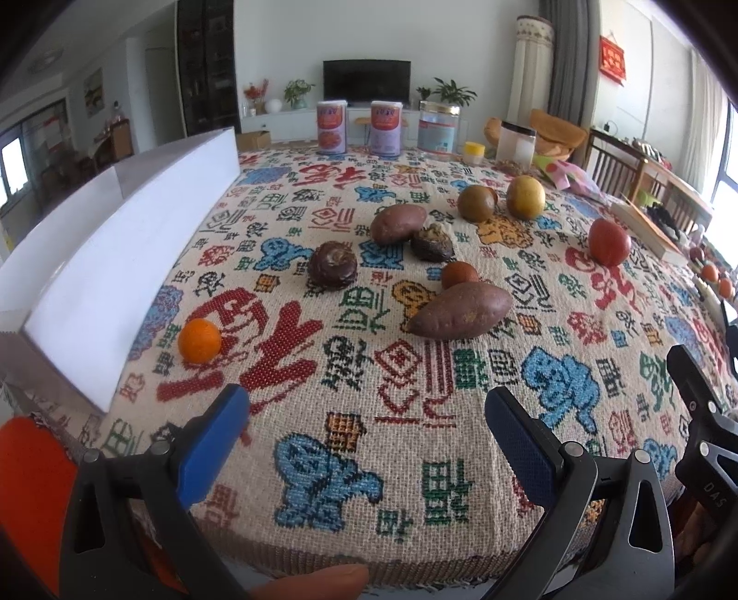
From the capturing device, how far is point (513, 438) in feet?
0.262

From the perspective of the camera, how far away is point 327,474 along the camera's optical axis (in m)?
0.131

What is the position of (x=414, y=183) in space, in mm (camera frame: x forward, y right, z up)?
(417, 79, 192)

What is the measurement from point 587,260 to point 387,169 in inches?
14.27

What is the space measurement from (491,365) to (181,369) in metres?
0.220

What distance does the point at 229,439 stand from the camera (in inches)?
3.33

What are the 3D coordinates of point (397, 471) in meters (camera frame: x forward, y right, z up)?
(0.133, 0.017, -0.088)

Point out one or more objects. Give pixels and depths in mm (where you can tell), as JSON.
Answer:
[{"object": "apple", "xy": [609, 242]}, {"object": "small orange fruit", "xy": [460, 275]}, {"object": "yellow fruit", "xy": [526, 197], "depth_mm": 312}, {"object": "white box", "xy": [115, 258]}, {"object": "dark fruit", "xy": [431, 242], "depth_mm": 248}, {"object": "green-brown fruit", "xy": [477, 203], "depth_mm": 307}]

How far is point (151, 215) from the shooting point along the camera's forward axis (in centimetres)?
20.8

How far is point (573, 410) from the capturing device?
0.490 ft

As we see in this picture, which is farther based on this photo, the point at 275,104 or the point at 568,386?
the point at 275,104

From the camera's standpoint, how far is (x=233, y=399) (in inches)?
3.70

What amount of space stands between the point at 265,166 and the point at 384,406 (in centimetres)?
52.1

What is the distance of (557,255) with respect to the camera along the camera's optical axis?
0.946 ft

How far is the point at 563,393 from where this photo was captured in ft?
0.523

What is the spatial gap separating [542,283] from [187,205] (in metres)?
0.409

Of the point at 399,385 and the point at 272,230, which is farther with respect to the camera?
the point at 272,230

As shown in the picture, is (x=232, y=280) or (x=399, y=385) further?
(x=232, y=280)
